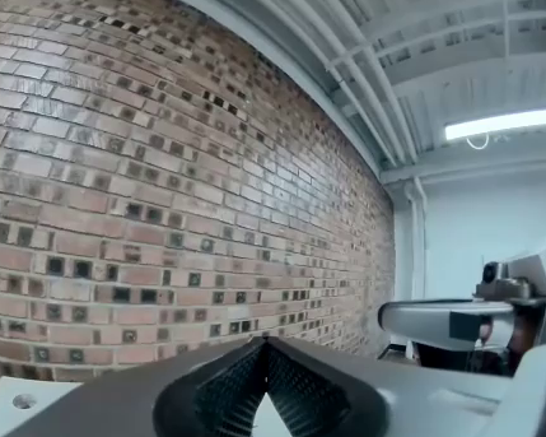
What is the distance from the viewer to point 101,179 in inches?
16.96

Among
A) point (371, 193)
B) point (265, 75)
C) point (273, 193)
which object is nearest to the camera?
point (273, 193)

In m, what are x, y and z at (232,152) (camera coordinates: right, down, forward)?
(-0.164, -0.274, 0.773)

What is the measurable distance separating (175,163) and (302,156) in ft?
2.471

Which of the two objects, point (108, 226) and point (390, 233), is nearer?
point (108, 226)

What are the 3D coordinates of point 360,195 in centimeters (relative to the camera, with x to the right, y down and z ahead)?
(83.6, -23.2, 177.5)

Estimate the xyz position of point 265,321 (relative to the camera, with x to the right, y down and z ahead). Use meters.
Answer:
(-0.031, 0.444, 0.756)

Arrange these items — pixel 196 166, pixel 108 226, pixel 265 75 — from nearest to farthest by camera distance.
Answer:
pixel 108 226 → pixel 196 166 → pixel 265 75

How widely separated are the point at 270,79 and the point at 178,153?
2.651 feet

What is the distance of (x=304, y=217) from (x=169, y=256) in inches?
28.59

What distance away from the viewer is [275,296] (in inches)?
32.35

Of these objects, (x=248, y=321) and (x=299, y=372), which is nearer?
(x=299, y=372)

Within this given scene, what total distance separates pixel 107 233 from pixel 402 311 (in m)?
0.629

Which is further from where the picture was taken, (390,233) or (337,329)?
(390,233)

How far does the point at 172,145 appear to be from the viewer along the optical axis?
0.599 m

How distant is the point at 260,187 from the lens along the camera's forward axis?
85.5 centimetres

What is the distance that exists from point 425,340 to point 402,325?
2.0cm

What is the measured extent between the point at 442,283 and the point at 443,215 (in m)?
0.941

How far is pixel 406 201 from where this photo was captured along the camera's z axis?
2.788 meters

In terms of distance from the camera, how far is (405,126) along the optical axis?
164.8 centimetres

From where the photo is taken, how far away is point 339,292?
1.248m

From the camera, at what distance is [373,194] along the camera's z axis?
210.2 centimetres

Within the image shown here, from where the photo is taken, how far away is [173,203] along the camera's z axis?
22.69 inches
